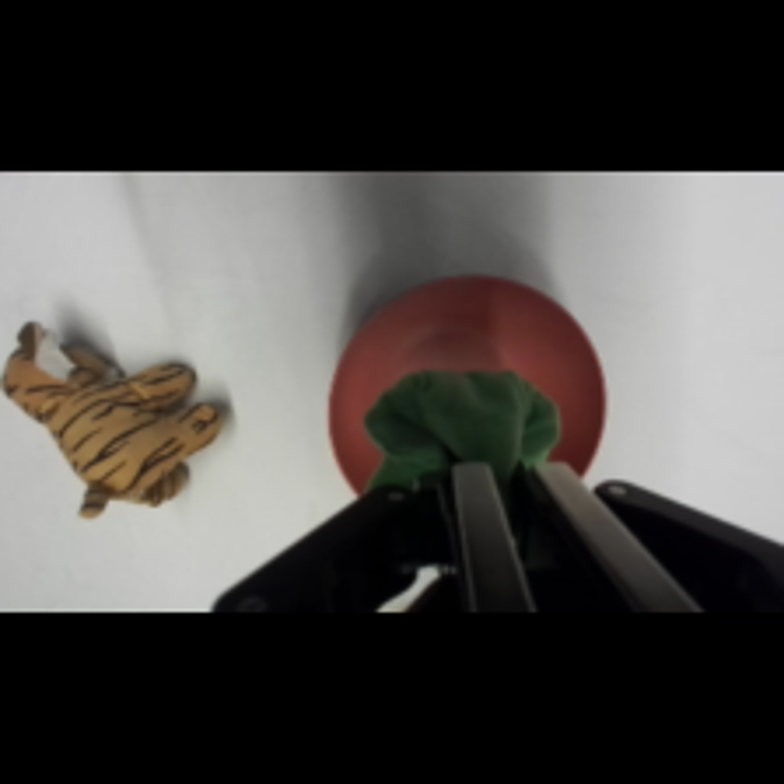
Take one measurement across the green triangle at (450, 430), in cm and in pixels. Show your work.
Actual size: about 6.8 cm
Opposite edges: (365, 430), (558, 430)
Size in the image = 558 - 365 = 193 px
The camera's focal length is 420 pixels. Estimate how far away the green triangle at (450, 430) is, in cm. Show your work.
Distance from the camera = focal length * actual size / size in the image = 420 * 6.8 / 193 = 14.8 cm
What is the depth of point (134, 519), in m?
0.349
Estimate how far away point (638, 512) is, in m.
0.099
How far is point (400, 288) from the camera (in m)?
0.305
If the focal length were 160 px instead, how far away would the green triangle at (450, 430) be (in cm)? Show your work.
Distance from the camera = focal length * actual size / size in the image = 160 * 6.8 / 193 = 5.6 cm
